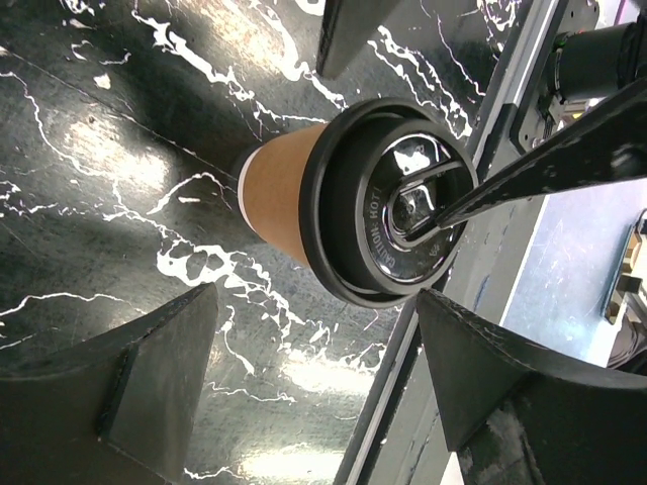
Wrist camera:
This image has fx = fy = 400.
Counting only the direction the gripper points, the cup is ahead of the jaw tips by 2.3 centimetres.
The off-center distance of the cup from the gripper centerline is 1.0 centimetres to the right.
